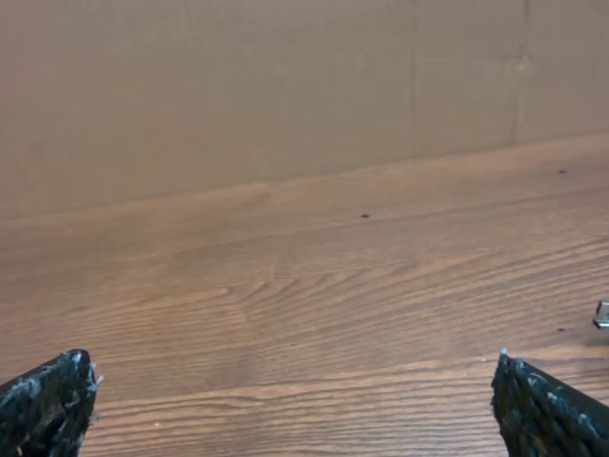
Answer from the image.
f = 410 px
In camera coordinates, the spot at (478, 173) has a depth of 54.0 centimetres.
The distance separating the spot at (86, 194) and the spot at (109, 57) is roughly 21.0 centimetres.
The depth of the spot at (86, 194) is 62.6 centimetres.
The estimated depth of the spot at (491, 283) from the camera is 35.8 centimetres.
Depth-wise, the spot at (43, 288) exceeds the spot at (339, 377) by 16.1 centimetres.
